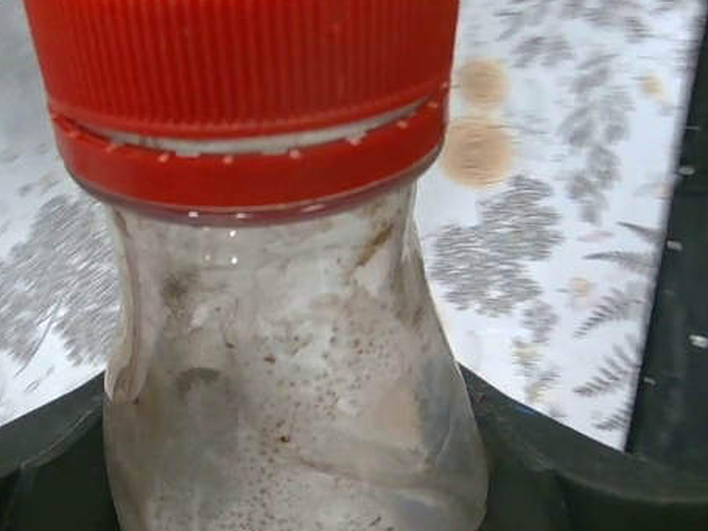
Straight-line distance, the spot at (514, 59) to the spot at (476, 248)?
1: 11.6 cm 2: 18.0 cm 3: 7.5 cm
1
which one closer to camera, the spot at (81, 225) or the spot at (335, 282)?
1: the spot at (335, 282) 2: the spot at (81, 225)
1
the depth at the spot at (514, 59)?
1: 18.0 cm 2: 73.5 cm 3: 36.4 cm 4: 148.5 cm
3
